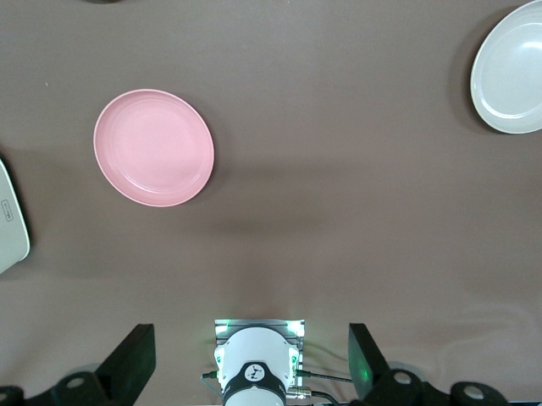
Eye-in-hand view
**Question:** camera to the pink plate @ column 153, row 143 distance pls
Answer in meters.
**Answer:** Approx. 0.562 m

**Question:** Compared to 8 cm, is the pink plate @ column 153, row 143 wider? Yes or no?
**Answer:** Yes

